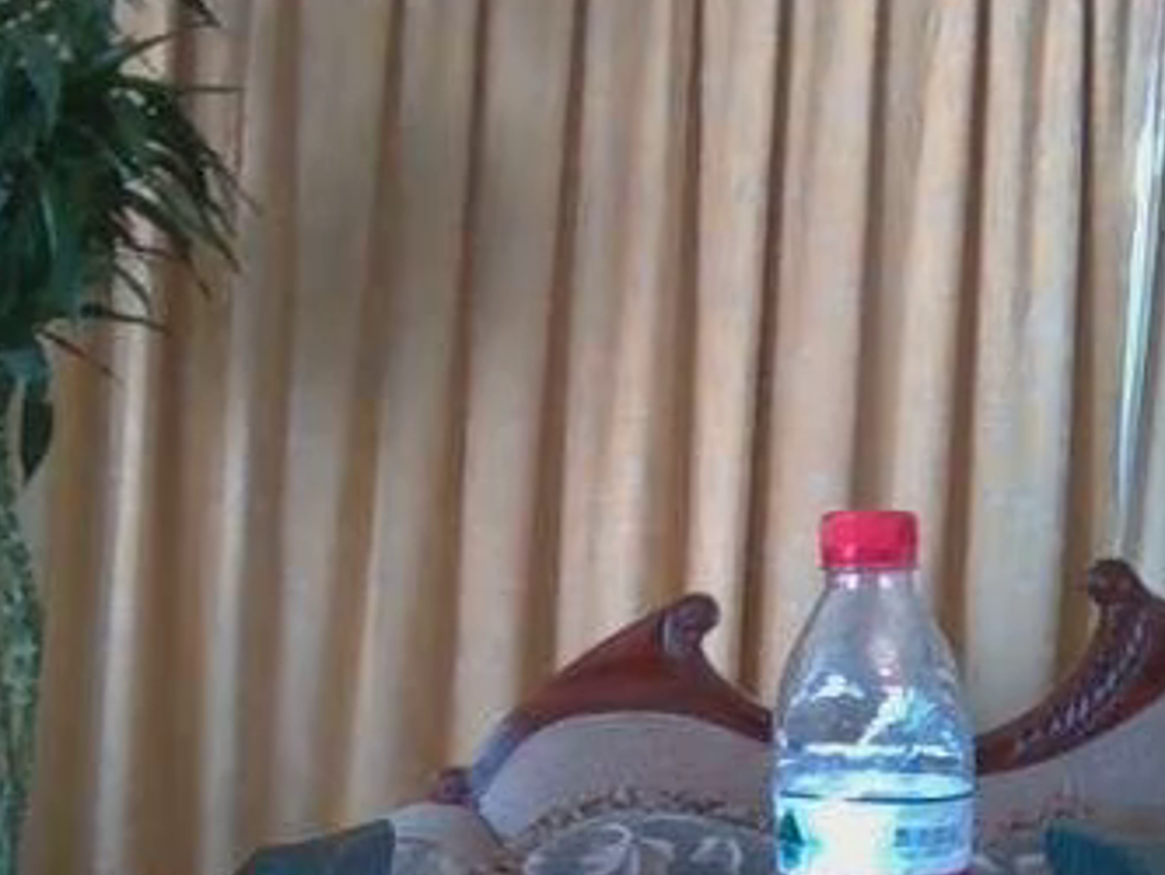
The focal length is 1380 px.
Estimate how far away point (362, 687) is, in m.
2.48
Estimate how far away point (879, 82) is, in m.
2.38
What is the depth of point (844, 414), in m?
2.37
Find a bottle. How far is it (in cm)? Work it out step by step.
Pixel: (872, 757)
Endpoints: (774, 740), (974, 740)
Span in the image = 974 - 774 = 200 px
True span ~ 6.4 cm
Depth = focal length * true span / span in the image = 1380 * 6.4 / 200 = 44.2 cm
